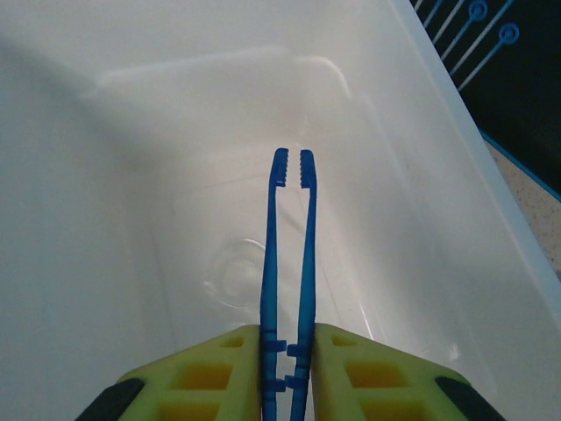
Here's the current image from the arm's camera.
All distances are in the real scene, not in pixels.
Question: What's the spatial distance between the point at (97, 224) and the point at (450, 261)?
Answer: Approx. 244 mm

Question: The point at (97, 224) — depth?
Answer: Approx. 259 mm

Question: What's the range from the camera to the point at (450, 261)?
Answer: Approx. 186 mm

Question: depth from camera for the point at (447, 261)
Answer: Approx. 189 mm

Question: Depth of the point at (335, 305) from the viewer?
Answer: Approx. 297 mm

